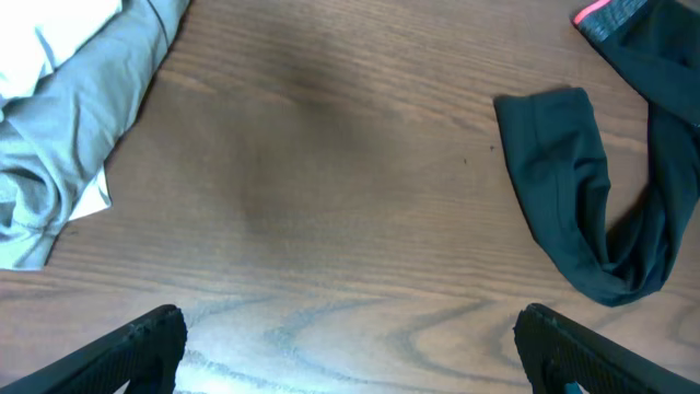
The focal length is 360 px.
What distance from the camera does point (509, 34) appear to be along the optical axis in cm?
42.5

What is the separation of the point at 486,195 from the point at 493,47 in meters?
0.180

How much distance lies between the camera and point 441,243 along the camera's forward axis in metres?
0.356

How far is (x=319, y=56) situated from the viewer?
1.182ft

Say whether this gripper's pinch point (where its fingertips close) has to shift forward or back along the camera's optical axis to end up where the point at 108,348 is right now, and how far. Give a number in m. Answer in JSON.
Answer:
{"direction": "back", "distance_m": 0.028}

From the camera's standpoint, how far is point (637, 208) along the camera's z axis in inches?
16.75

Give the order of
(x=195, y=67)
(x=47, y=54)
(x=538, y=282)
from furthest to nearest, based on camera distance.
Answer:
1. (x=538, y=282)
2. (x=195, y=67)
3. (x=47, y=54)

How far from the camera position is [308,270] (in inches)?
12.64

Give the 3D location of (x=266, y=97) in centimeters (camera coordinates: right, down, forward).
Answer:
(-8.3, -9.5, 33.9)

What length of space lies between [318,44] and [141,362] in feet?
1.132

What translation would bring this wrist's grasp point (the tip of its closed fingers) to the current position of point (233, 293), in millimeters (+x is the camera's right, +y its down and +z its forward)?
(-101, 48, 207)

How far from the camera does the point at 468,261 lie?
14.18 inches

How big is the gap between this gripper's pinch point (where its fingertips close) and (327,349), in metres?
0.241

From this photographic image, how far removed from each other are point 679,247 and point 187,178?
22.15 inches

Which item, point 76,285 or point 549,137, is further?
point 549,137

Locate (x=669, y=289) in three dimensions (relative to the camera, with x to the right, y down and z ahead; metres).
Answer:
(0.374, 0.108, 0.414)

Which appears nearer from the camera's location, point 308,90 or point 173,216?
point 173,216

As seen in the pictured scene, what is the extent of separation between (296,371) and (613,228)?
1.264 ft

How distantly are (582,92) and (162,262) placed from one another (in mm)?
492

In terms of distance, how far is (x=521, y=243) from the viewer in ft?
1.241

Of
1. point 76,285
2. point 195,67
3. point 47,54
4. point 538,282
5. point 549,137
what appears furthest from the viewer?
point 549,137

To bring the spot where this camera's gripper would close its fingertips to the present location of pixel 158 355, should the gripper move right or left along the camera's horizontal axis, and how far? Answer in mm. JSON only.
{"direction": "left", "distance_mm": 45}

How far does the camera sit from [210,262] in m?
0.302

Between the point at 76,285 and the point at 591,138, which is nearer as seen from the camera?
the point at 76,285

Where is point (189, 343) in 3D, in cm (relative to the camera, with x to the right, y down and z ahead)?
(-13.3, 11.9, 28.8)

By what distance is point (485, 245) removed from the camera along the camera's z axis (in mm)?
368

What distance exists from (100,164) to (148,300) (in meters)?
0.115
